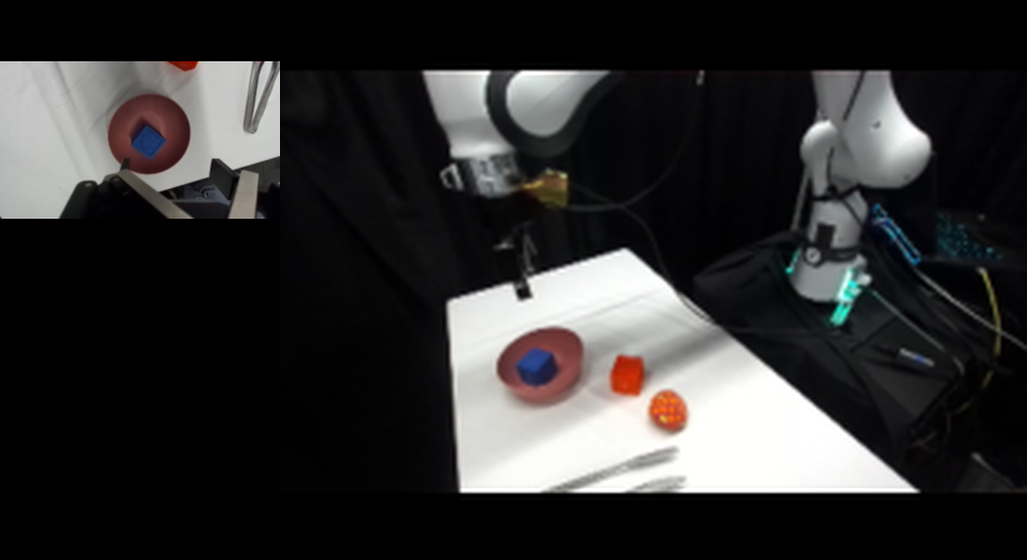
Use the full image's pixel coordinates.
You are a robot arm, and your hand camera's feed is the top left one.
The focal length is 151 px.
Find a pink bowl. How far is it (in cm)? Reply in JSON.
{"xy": [120, 124], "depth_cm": 34.7}
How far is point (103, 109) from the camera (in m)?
0.352
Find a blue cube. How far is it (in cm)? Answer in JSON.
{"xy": [148, 140], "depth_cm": 33.0}
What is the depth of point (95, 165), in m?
0.392
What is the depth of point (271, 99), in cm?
37.1
